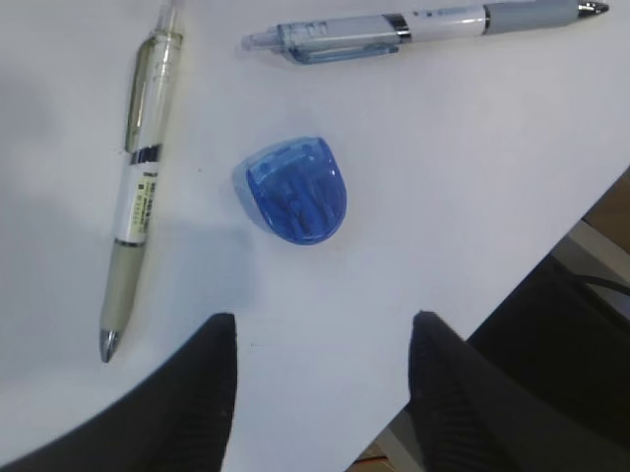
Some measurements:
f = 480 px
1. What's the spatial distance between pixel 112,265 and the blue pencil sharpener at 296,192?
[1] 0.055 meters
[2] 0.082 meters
[2]
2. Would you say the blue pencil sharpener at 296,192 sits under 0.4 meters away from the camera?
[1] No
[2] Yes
[2]
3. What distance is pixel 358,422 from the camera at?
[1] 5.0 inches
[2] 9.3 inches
[2]
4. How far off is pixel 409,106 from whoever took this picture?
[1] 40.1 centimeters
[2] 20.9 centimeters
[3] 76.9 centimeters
[2]
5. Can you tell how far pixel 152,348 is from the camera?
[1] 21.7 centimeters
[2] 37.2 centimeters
[1]
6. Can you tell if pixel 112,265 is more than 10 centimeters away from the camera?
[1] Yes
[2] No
[1]
